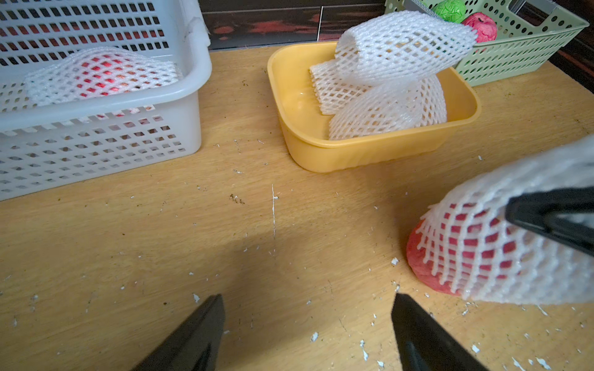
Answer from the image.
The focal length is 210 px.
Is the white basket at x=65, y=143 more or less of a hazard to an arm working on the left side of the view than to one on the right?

more

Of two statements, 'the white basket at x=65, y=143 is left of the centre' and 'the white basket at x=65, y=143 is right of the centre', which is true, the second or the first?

the first

